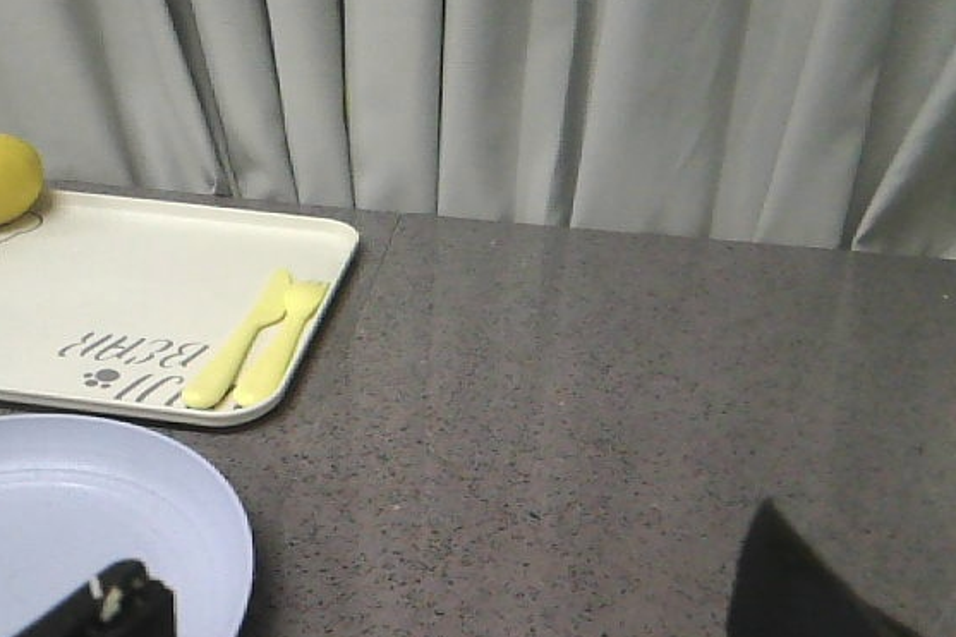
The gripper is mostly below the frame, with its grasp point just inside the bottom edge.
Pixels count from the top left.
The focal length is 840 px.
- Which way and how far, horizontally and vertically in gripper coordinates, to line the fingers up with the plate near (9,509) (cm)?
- The alignment correction needed for the plate near (9,509) in the end effector's frame is 19.8 cm left and 12.1 cm down.
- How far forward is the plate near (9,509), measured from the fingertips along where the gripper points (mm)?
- Along the gripper's pointing direction, the plate near (9,509) lies ahead of the fingertips by 247 mm.
